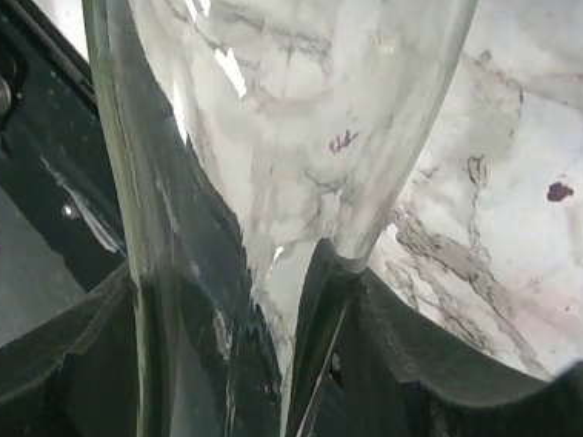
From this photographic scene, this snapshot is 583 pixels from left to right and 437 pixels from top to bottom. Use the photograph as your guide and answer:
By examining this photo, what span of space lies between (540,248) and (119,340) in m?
0.197

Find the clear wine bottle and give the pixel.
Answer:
(289,45)

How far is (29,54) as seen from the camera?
0.403 meters

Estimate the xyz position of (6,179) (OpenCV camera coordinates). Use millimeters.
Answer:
(-222, -31, 461)

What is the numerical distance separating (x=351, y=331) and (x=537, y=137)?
0.506ft

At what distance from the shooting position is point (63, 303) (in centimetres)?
46.7

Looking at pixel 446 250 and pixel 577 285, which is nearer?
pixel 577 285

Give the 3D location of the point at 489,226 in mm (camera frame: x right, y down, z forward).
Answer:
(84, 3, 258)

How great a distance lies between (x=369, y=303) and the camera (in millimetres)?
107

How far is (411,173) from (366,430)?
18.3 centimetres

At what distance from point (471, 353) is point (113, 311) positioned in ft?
0.191

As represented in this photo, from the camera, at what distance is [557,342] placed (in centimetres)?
25.7

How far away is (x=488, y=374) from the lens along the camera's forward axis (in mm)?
75

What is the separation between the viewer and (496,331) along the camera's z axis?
0.272 m

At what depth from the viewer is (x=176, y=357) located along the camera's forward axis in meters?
0.115

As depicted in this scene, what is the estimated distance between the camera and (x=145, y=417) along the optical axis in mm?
118

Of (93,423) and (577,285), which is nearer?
(93,423)
